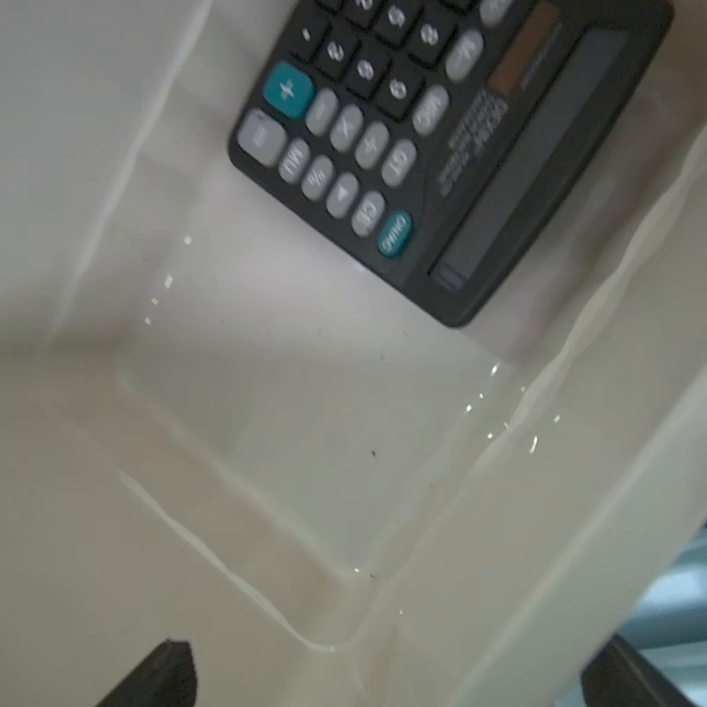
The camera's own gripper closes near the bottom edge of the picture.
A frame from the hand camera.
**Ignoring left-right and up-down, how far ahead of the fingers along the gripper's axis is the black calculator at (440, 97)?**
0.144 meters

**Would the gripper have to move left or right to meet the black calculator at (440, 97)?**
right

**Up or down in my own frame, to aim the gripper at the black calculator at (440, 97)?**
up

